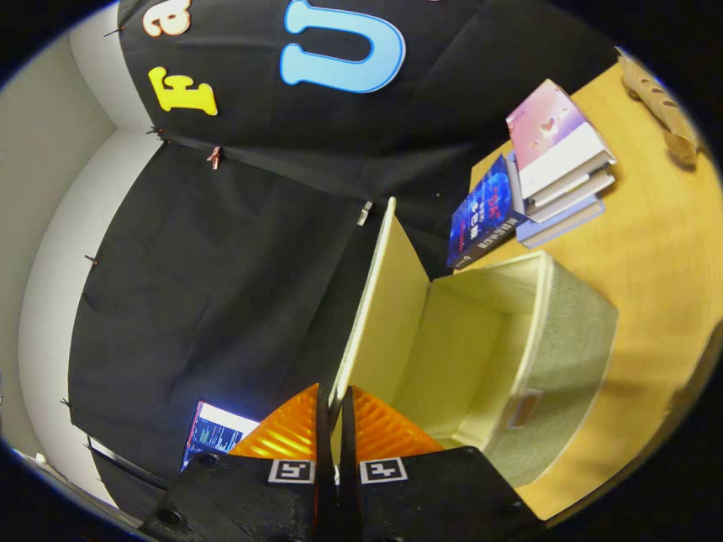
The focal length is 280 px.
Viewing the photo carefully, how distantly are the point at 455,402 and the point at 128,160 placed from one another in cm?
199.9

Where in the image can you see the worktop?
(658, 237)

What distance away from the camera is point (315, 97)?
67.2cm

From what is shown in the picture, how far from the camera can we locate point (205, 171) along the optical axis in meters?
1.106

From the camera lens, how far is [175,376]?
85.7cm

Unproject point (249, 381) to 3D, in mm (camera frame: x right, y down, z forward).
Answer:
(-416, 483, 901)

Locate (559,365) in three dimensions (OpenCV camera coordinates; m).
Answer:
(0.167, 0.089, 0.172)

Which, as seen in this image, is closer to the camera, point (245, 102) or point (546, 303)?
point (546, 303)

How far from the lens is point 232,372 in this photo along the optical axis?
2.957 ft

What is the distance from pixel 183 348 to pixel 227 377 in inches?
8.97

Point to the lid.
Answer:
[381, 296]

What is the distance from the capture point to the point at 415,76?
0.495m

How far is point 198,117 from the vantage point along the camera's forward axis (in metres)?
0.862

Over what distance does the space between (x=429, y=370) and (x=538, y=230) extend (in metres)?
0.292

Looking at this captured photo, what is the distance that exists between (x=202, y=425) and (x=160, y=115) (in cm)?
158.1

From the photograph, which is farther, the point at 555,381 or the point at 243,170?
the point at 243,170

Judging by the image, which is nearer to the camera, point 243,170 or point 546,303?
point 546,303

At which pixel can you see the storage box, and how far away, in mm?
(549,355), 166 mm

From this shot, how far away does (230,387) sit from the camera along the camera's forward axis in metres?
0.886

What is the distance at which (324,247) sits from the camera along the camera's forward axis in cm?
105.4
